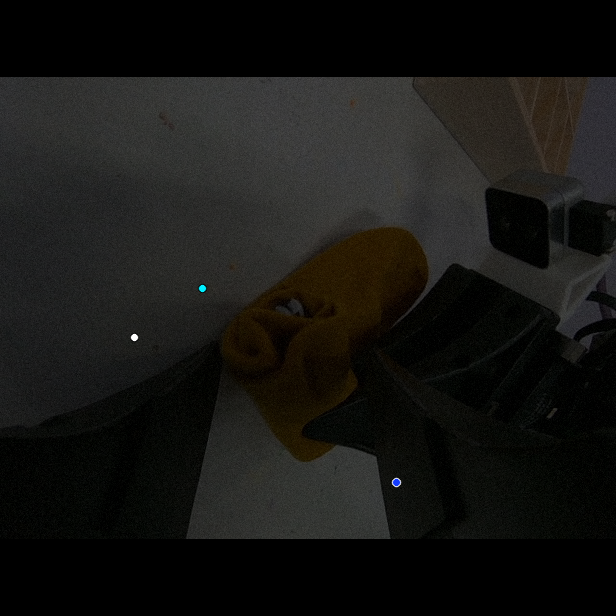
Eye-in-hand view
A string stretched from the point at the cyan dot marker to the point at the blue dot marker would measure 94 mm.
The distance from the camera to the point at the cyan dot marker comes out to 143 mm.
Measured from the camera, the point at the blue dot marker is 99 mm away.
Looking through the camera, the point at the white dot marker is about 126 mm away.
